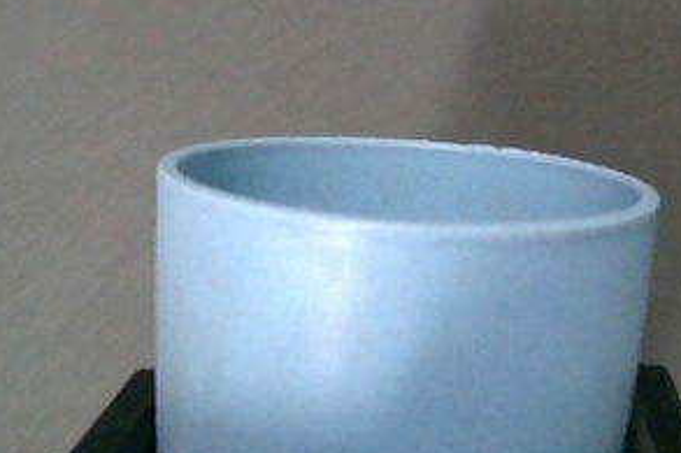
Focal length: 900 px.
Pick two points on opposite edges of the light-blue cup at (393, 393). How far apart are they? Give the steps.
Physical size ≈ 6.6 cm
Edge pixels: (159, 393), (631, 393)
Size in the image = 631 − 159 = 472 px
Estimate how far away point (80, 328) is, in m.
0.255
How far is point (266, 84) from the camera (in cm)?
25.2
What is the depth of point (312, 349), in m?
0.106
